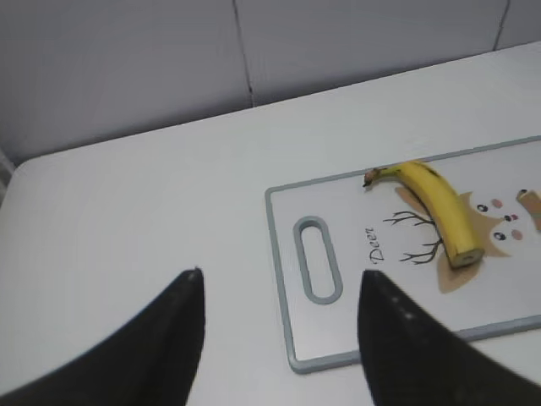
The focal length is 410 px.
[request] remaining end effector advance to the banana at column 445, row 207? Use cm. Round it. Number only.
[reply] 30
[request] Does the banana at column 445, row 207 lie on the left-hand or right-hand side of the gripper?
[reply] right
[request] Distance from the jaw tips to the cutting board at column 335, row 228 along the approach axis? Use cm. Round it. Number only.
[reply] 33
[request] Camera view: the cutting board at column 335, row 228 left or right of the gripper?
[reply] right
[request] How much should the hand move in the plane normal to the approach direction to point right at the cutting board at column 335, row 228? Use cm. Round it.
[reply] right: 7 / down: 14
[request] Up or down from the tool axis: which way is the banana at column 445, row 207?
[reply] down
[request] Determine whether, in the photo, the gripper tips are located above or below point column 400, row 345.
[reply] above
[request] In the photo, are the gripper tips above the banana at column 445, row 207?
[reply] no
